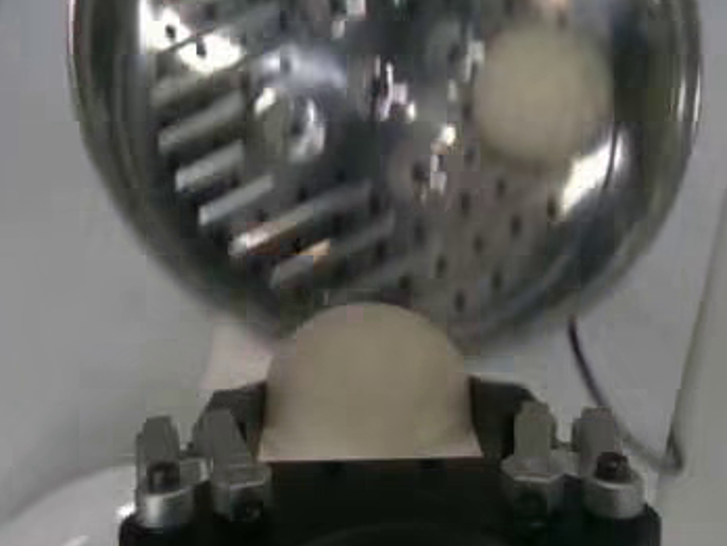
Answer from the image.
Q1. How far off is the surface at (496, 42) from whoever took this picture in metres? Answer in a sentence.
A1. The camera's distance to the surface at (496, 42) comes out to 0.376 metres.

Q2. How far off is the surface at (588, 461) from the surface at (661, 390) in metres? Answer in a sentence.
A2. As the crow flies, the surface at (661, 390) to the surface at (588, 461) is 0.434 metres.

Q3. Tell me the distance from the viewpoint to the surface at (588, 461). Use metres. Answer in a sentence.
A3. The z-distance from the camera to the surface at (588, 461) is 0.169 metres.

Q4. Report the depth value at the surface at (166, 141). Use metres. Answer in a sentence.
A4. From the look of it, the surface at (166, 141) is 0.367 metres from the camera.

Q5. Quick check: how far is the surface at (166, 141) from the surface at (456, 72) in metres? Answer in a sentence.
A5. The direct distance between the surface at (166, 141) and the surface at (456, 72) works out to 0.165 metres.

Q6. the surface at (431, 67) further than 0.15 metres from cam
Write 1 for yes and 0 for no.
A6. 1

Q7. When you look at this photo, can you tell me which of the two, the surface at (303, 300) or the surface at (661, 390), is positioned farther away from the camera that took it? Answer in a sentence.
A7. Of the surface at (303, 300) and the surface at (661, 390), the one sitting further away is the surface at (661, 390).

